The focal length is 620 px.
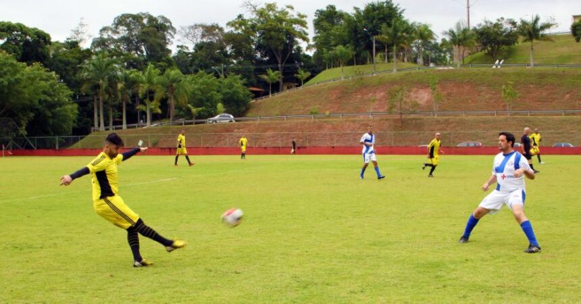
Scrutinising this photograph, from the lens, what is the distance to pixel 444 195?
17328 millimetres

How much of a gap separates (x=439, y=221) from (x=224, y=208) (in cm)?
538

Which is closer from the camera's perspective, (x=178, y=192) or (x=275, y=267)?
(x=275, y=267)

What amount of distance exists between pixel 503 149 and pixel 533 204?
6.23 meters

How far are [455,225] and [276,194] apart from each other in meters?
7.25

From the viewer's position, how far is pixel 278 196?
58.7ft

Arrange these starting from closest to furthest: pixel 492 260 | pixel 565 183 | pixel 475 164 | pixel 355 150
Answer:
pixel 492 260
pixel 565 183
pixel 475 164
pixel 355 150

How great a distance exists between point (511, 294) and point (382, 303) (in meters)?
1.51

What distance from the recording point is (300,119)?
73062mm

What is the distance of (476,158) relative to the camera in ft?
131

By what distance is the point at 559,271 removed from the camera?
26.3ft

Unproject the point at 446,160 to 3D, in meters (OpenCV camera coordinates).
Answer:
(9.39, 0.51, 37.59)

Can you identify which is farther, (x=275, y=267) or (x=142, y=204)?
(x=142, y=204)

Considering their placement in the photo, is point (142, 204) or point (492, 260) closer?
point (492, 260)

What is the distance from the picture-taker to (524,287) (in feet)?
23.8

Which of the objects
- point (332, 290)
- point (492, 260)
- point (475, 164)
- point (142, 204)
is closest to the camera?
point (332, 290)

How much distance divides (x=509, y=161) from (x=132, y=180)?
17.5 meters

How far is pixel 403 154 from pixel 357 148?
4034 mm

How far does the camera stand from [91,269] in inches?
338

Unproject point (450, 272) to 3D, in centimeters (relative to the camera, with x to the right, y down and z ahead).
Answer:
(207, 156, 806)

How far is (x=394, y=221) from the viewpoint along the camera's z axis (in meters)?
12.5

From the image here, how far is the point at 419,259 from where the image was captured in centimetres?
884

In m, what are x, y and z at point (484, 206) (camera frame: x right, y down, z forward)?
(3.05, 0.85, 9.79)
